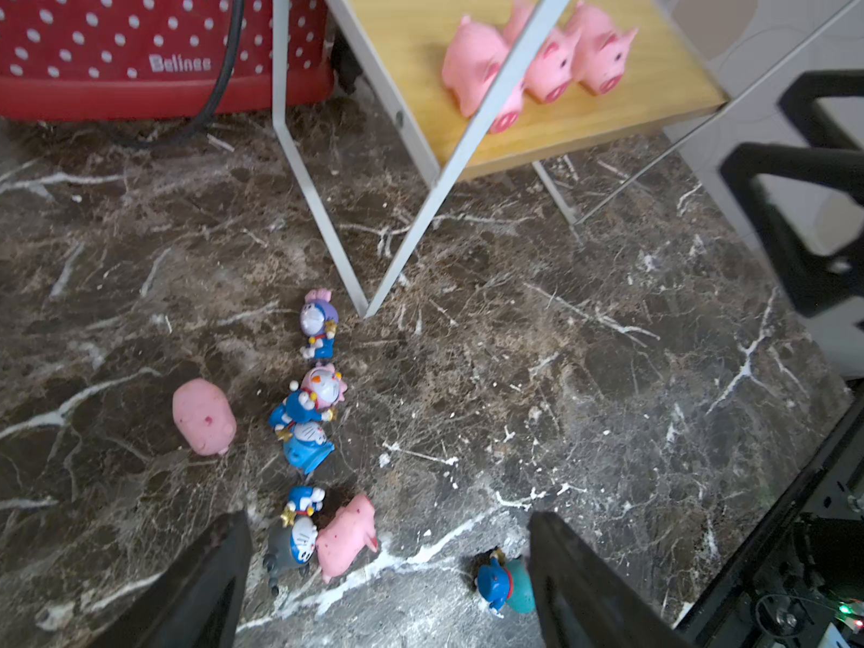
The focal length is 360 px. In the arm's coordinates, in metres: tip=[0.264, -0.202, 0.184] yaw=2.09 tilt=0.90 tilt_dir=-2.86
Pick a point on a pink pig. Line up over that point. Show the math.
Pink pig: at (346, 538)
Spot straight below the gripper: (316, 504)
Gap right in the picture ≈ 0.018 m
Gap up in the picture ≈ -0.017 m
Picture right, in the arm's axes = (cos(yaw), sin(yaw)) = (cos(2.09), sin(2.09)) = (-0.496, 0.868)
Picture up, in the arm's axes = (-sin(yaw), cos(yaw)) = (-0.868, -0.496)
Move = gap right × picture right + gap up × picture up = 0.018 × (-0.496, 0.868) + (-0.017) × (-0.868, -0.496) = (0.006, 0.024) m
New position = tip + move = (0.264, -0.202) + (0.006, 0.024) = (0.270, -0.178) m
Length of the move = √(0.006² + 0.024²) = 0.025 m
Already lined up (within 0.02 m)? 0.025 ≥ 0.02, so no
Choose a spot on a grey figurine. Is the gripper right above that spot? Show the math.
Grey figurine: at (293, 547)
Spot straight below the gripper: (316, 504)
Gap right in the picture ≈ -0.013 m
Gap up in the picture ≈ -0.021 m
Picture right, in the arm's axes = (cos(yaw), sin(yaw)) = (cos(2.09), sin(2.09)) = (-0.496, 0.868)
Picture up, in the arm's axes = (-sin(yaw), cos(yaw)) = (-0.868, -0.496)
Move = gap right × picture right + gap up × picture up = -0.013 × (-0.496, 0.868) + (-0.021) × (-0.868, -0.496) = (0.025, -0.001) m
New position = tip + move = (0.264, -0.202) + (0.025, -0.001) = (0.289, -0.203) m
Length of the move = √(0.025² + (-0.001)²) = 0.025 m
Lined up (within 0.02 m)? 0.025 ≥ 0.02, so no
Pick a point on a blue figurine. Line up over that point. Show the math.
Blue figurine: at (503, 580)
Spot straight below the gripper: (316, 504)
Gap right in the picture ≈ 0.130 m
Gap up in the picture ≈ -0.045 m
Picture right, in the arm's axes = (cos(yaw), sin(yaw)) = (cos(2.09), sin(2.09)) = (-0.496, 0.868)
Picture up, in the arm's axes = (-sin(yaw), cos(yaw)) = (-0.868, -0.496)
Move = gap right × picture right + gap up × picture up = 0.130 × (-0.496, 0.868) + (-0.045) × (-0.868, -0.496) = (-0.025, 0.135) m
New position = tip + move = (0.264, -0.202) + (-0.025, 0.135) = (0.239, -0.067) m
Length of the move = √((-0.025)² + 0.135²) = 0.137 m
Already lined up (within 0.02 m)? 0.137 ≥ 0.02, so no
